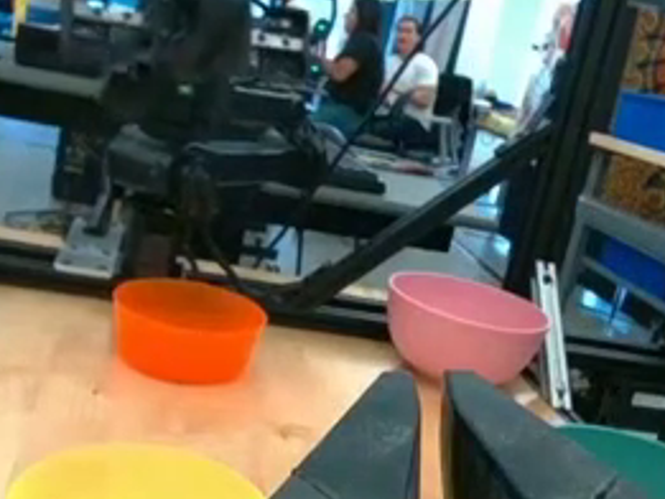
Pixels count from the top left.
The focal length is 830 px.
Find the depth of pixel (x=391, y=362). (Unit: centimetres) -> about 74.2 centimetres
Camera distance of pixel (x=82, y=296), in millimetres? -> about 729 millimetres
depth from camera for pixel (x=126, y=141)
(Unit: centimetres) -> about 72.1 centimetres
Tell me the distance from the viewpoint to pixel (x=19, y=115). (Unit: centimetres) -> about 107.1 centimetres
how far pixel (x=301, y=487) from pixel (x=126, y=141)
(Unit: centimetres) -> about 68.3 centimetres
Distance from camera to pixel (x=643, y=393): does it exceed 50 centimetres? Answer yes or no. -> yes
